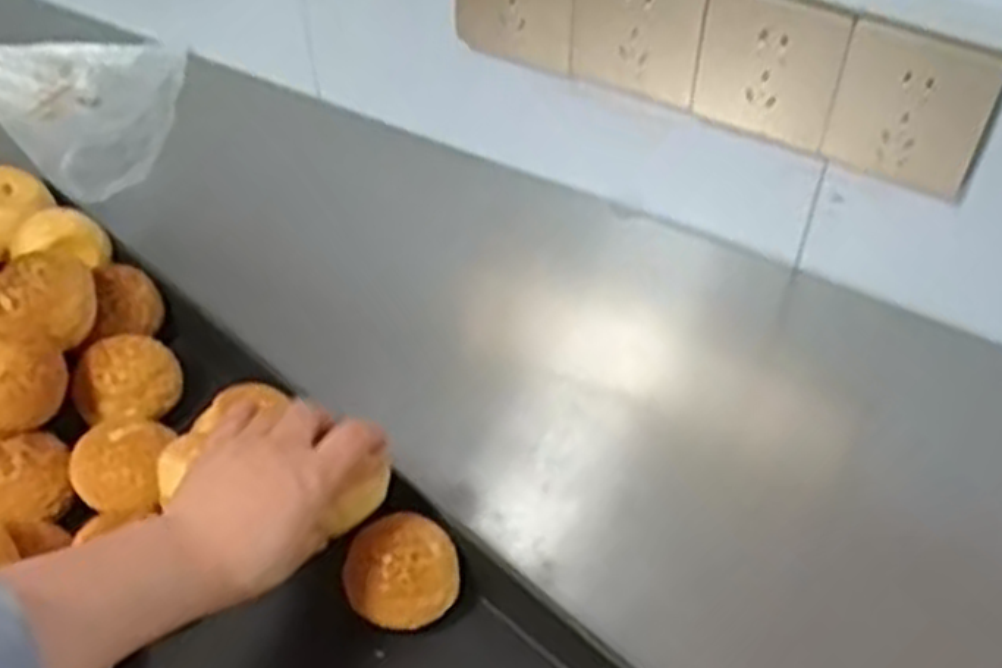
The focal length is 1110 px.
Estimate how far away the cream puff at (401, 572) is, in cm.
61.3
